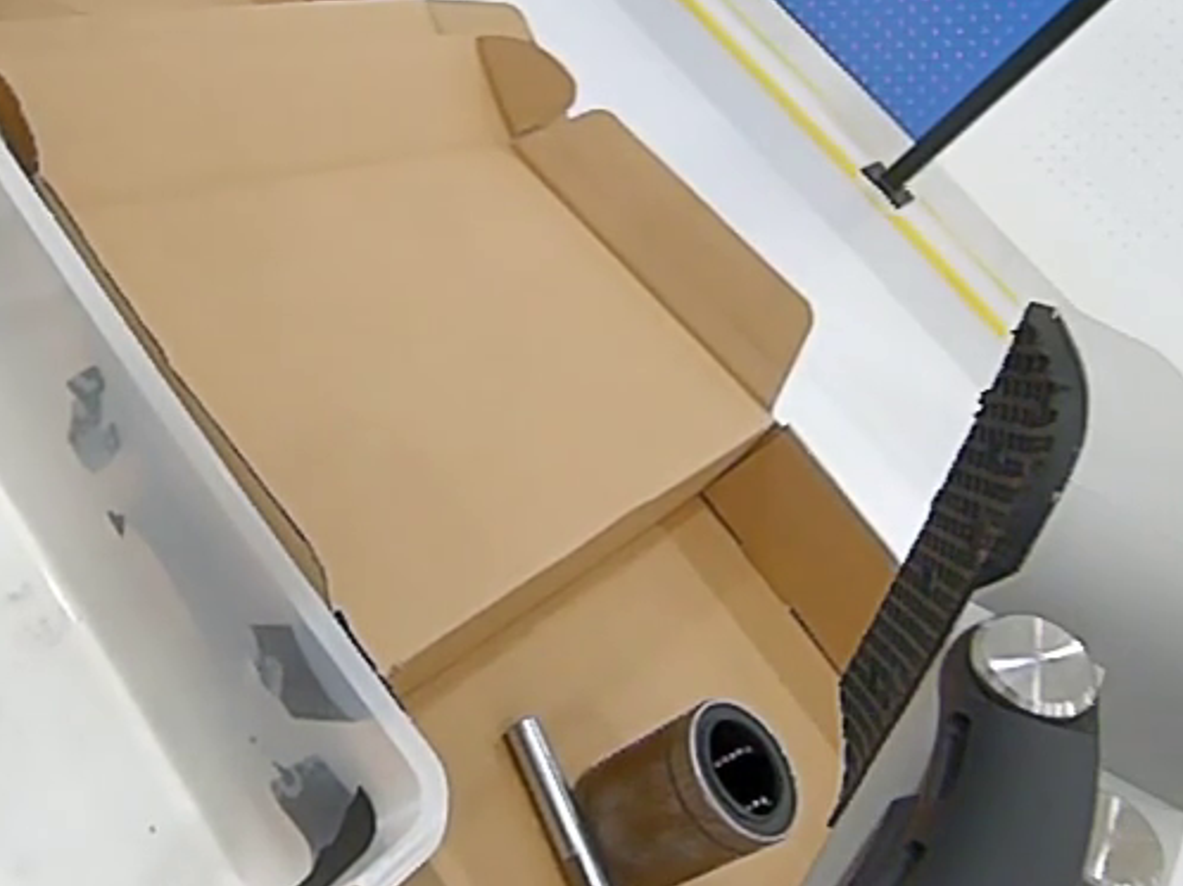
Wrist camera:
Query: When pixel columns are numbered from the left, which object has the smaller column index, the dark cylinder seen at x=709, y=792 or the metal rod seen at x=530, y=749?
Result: The metal rod
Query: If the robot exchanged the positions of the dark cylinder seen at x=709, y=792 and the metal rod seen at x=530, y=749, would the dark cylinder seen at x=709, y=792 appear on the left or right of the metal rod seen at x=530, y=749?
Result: Left
